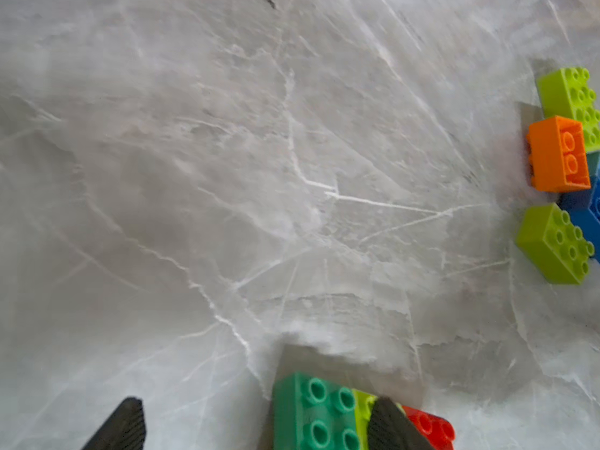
(1) Measure how far the green brick at <554, 243> is from the gripper's fingertips. (Unit: centimeters) Digits only.
Solution: 25.3
(2) What is the two-direction offset between the gripper axis and the orange lego brick at <554, 135>? (Unit: centimeters)
Solution: 21.7 to the right / 1.8 up
(3) How far off is the orange lego brick at <554, 135> from whoever took this picture? (Unit: centimeters) Digits only.
Solution: 26.3
